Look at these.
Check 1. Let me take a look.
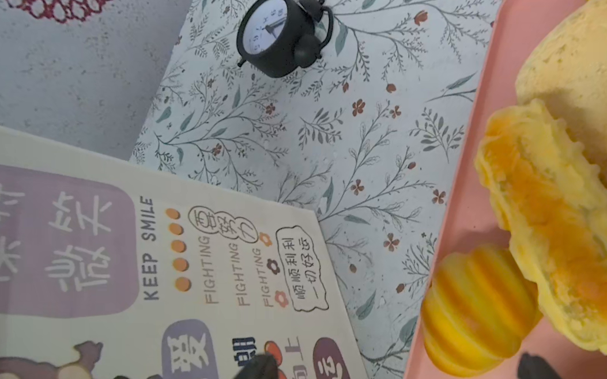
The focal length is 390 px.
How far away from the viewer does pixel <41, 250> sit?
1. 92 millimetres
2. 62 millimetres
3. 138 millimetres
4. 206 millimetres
4
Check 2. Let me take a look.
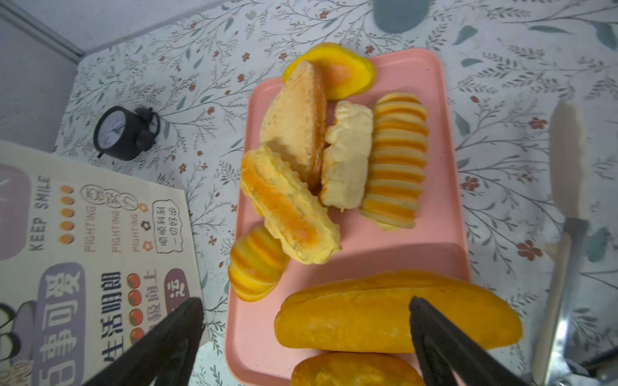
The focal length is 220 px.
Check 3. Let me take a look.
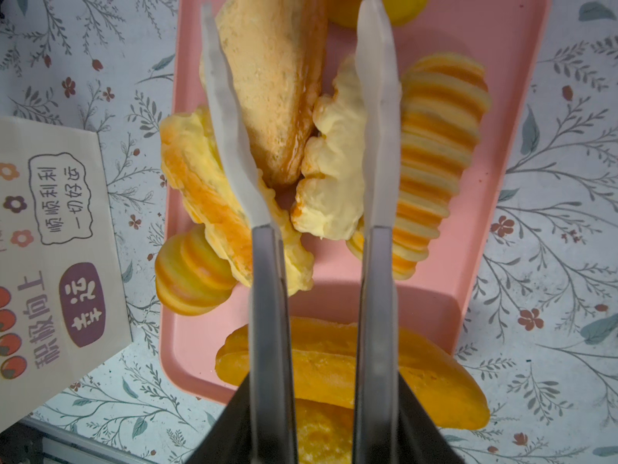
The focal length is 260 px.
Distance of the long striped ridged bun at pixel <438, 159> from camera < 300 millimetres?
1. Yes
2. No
1
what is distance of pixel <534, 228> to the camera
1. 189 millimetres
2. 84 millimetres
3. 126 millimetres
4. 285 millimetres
1
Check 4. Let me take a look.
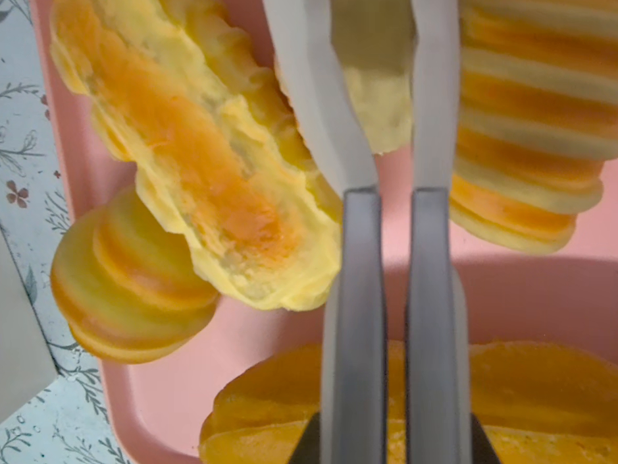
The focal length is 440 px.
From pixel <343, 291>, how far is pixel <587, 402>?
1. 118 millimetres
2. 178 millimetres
1
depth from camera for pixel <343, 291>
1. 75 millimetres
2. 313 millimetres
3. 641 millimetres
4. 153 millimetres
1
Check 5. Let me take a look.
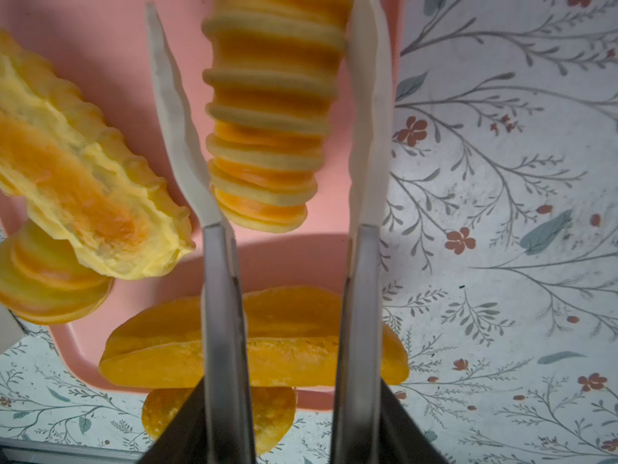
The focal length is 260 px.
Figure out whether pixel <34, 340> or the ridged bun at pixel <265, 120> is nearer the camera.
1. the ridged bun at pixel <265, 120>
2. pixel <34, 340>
1
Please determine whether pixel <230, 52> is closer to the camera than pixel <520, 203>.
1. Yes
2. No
1
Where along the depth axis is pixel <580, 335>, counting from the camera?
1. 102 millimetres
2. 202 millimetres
2
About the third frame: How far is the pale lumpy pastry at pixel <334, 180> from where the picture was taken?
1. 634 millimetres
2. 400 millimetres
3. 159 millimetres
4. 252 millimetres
3
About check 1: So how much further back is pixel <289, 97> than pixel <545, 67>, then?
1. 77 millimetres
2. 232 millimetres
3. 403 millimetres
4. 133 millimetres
2
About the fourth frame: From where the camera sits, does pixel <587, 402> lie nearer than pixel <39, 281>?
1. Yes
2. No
1
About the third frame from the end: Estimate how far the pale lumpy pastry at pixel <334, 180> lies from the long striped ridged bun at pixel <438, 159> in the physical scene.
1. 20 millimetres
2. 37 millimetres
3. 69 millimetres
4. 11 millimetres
3
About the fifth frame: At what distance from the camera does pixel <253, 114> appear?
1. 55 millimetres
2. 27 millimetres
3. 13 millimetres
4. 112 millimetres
4
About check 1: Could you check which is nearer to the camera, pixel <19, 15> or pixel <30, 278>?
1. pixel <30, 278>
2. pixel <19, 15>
1
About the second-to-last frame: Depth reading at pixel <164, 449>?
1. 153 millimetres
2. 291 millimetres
2
